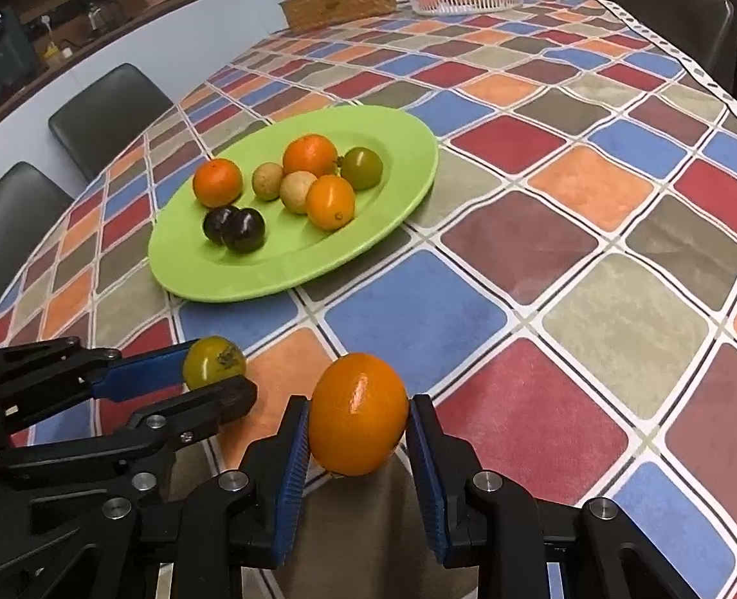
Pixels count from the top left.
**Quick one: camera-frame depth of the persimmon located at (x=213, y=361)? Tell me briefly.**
Close to 151 mm.

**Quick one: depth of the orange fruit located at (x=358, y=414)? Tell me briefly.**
Close to 108 mm.

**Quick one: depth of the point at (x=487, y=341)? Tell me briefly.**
Close to 169 mm.

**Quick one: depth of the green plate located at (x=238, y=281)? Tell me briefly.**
Close to 210 mm.

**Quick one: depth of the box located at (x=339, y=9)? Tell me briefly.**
Close to 723 mm.

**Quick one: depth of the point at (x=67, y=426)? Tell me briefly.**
Close to 197 mm.

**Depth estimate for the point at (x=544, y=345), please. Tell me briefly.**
Maybe 160 mm.

